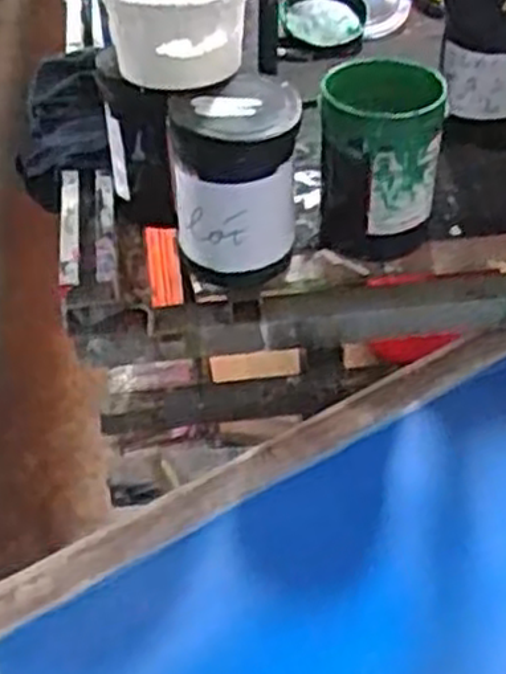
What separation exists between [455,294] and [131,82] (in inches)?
14.27

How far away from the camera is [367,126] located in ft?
2.580

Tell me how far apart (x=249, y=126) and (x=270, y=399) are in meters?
0.291

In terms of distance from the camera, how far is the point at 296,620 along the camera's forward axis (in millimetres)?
750

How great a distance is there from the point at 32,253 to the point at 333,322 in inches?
59.91

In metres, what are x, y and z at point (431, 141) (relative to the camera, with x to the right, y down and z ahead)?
(0.154, -0.170, 0.826)

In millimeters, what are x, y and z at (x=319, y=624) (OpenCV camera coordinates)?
(51, 219, 747)

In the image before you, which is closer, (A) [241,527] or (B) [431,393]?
(A) [241,527]

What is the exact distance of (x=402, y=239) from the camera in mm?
891

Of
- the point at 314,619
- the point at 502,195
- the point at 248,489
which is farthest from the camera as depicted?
the point at 502,195

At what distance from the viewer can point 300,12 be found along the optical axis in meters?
1.236

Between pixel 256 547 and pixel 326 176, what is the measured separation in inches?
13.37

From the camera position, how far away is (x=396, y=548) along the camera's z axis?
0.790 metres

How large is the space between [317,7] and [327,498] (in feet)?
2.306

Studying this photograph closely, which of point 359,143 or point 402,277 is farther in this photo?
point 402,277

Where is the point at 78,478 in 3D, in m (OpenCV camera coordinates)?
(-0.337, 0.273, 1.854)

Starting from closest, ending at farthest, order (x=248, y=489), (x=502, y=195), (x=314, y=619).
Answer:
(x=314, y=619), (x=248, y=489), (x=502, y=195)

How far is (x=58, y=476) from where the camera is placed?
187.4cm

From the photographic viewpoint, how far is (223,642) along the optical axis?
2.429 ft

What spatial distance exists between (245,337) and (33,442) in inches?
43.54

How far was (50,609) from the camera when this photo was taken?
76.1 centimetres

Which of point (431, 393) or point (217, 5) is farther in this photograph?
point (431, 393)

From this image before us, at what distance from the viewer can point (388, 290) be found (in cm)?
91.4
